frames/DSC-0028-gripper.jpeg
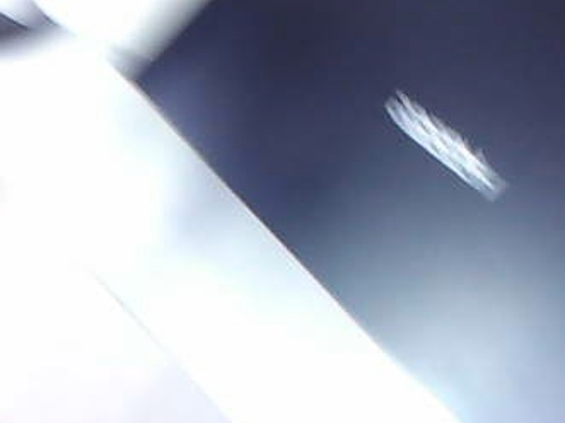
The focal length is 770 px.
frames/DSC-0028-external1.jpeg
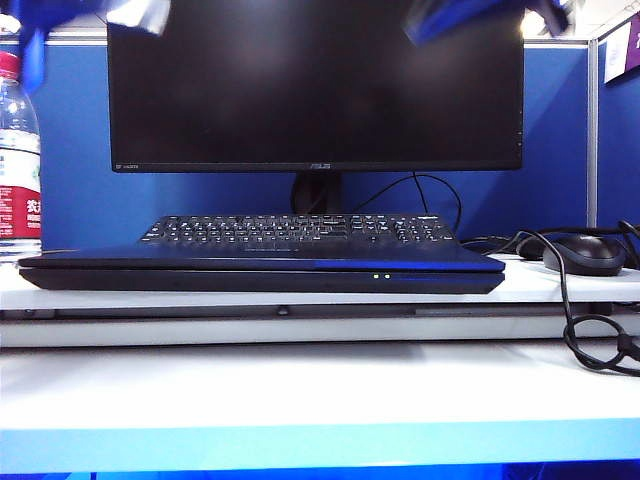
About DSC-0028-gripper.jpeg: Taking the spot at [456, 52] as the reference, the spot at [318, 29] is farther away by 2 inches.
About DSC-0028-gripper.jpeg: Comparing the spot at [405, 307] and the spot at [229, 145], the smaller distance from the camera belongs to the spot at [405, 307].
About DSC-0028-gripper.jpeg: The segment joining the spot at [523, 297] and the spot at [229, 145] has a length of 6 inches.
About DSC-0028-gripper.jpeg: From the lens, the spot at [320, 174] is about 13 inches away.
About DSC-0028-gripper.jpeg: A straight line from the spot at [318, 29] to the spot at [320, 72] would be 1 inch long.
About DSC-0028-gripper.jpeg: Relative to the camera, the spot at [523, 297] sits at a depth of 10 inches.
